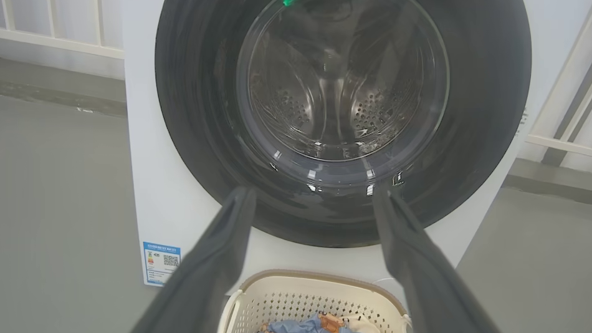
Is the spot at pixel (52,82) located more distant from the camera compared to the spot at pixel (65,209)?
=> Yes.
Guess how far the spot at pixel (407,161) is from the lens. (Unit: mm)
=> 480 millimeters.
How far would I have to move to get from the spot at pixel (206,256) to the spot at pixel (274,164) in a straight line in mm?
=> 422 millimeters.
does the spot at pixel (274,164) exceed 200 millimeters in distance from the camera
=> Yes.
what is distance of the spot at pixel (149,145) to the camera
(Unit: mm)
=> 484 millimeters.
